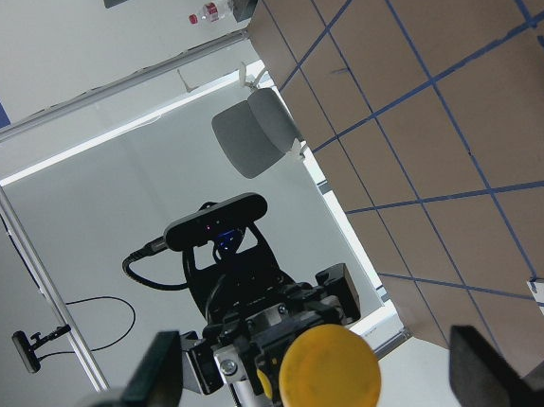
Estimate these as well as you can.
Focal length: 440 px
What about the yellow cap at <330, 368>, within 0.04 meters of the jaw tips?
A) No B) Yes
B) Yes
